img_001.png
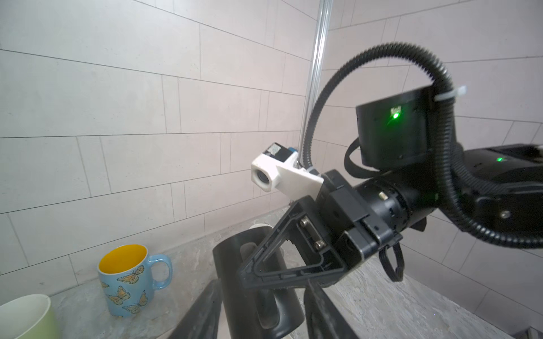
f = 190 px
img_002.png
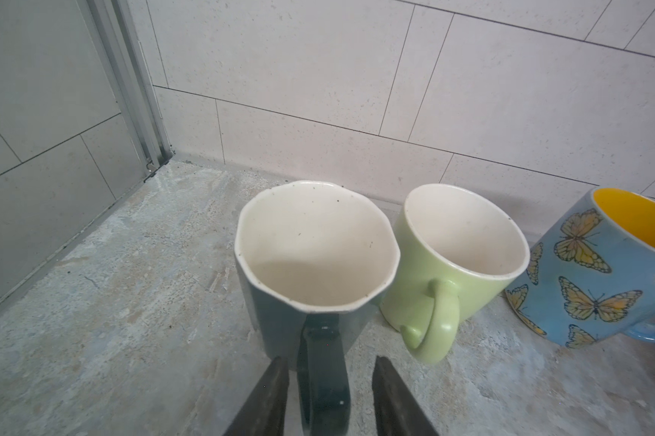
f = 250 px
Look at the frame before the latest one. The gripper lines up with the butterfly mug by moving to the left.
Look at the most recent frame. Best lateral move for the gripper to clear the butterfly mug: left.
